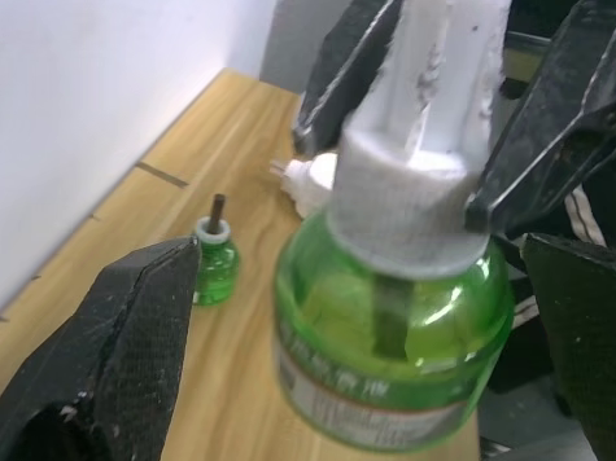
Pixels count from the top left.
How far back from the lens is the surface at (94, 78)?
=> About 31.7 centimetres.
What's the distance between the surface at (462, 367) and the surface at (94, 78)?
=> roughly 30.2 centimetres
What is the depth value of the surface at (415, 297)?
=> The camera is 8.6 centimetres from the surface at (415, 297).
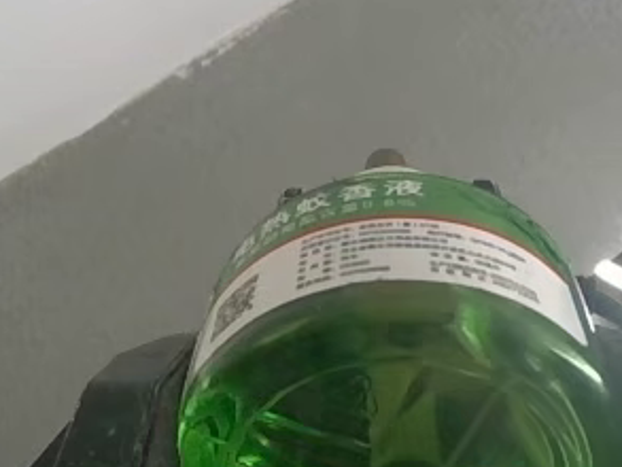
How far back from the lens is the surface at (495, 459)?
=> About 7.4 centimetres.
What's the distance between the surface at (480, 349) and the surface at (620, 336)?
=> roughly 1.8 centimetres
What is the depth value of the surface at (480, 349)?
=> The camera is 7.0 centimetres from the surface at (480, 349).
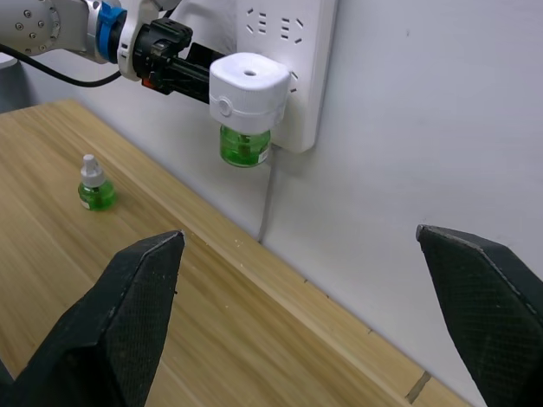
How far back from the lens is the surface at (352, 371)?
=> About 36.2 centimetres.
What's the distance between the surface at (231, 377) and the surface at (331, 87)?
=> roughly 29.7 centimetres
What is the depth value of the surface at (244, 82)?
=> The camera is 24.4 centimetres from the surface at (244, 82).
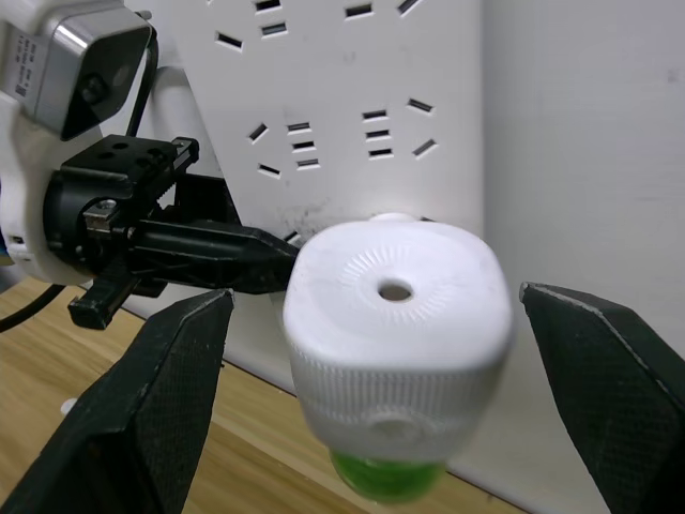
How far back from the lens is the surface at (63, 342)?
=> About 46.0 centimetres.
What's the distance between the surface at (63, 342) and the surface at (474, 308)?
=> roughly 50.7 centimetres
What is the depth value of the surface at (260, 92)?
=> The camera is 12.4 centimetres from the surface at (260, 92).
